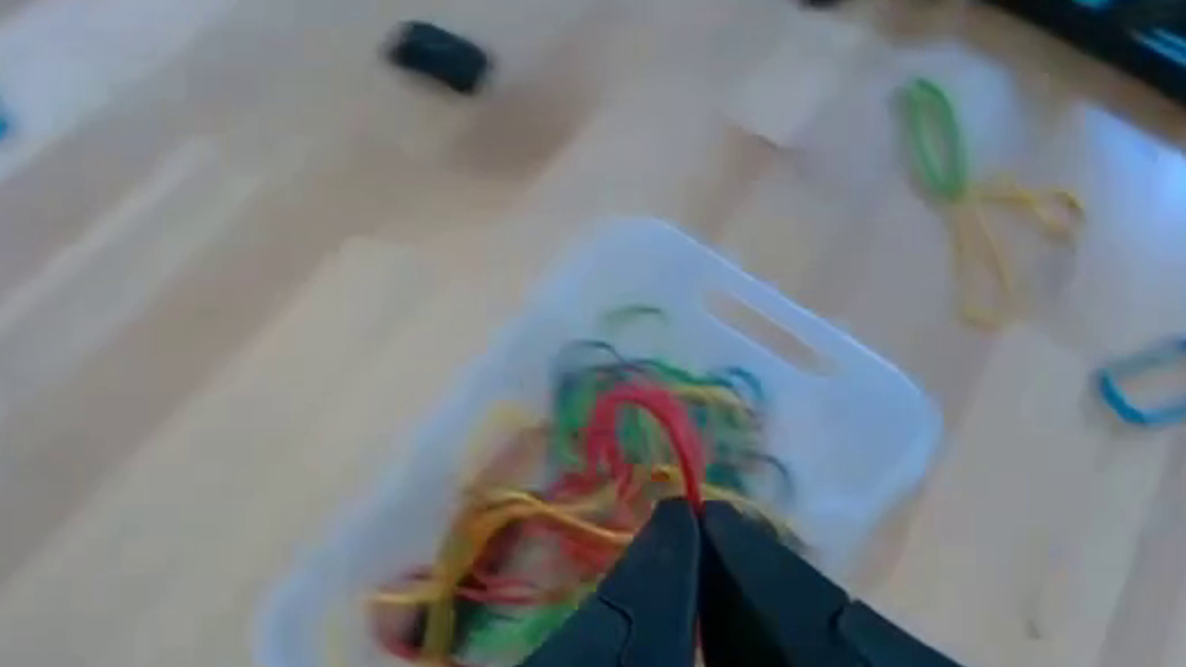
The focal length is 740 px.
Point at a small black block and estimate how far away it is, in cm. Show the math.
Pixel: (430, 53)
Edges: (396, 36), (486, 76)
Apparent span = √((486 - 396)² + (76 - 36)²) = 98 px
Physical span ≈ 5.1 cm
Distance from the camera = focal length · physical span / apparent span = 740 · 5.1 / 98 = 38.5 cm
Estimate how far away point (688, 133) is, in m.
0.392
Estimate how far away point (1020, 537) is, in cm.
32.5
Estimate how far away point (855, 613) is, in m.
0.070
